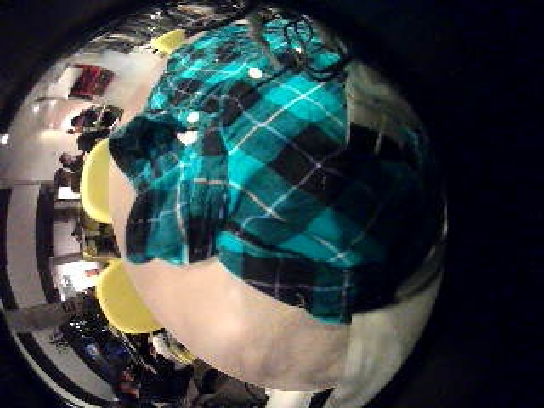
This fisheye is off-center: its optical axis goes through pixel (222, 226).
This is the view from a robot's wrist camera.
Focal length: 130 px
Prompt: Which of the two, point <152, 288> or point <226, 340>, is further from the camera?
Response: point <152, 288>

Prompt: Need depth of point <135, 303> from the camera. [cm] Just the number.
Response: 56.3

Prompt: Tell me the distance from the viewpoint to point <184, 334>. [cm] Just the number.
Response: 14.7

